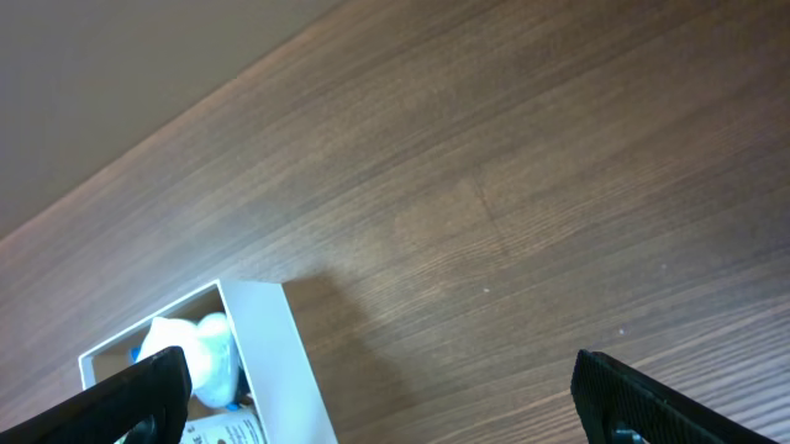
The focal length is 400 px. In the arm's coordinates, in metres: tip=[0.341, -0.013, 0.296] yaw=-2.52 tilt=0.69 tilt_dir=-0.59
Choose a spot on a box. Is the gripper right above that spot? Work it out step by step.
Box: pixel (253, 304)
Spot straight below the gripper: (484, 322)
Offset right in the picture ≈ -0.216 m
Offset up in the picture ≈ 0.017 m
Picture right, in the arm's axes = (cos(yaw), sin(yaw)) = (cos(-2.52), sin(-2.52)) = (-0.813, -0.582)
Picture up, in the arm's axes = (-sin(yaw), cos(yaw)) = (0.582, -0.813)
Move = offset right × picture right + offset up × picture up = -0.216 × (-0.813, -0.582) + 0.017 × (0.582, -0.813) = (0.186, 0.112) m
New position = tip + move = (0.341, -0.013) + (0.186, 0.112) = (0.527, 0.099) m
Length of the move = √(0.186² + 0.112²) = 0.217 m
Lined up (within 0.02 m)? 0.217 ≥ 0.02, so no
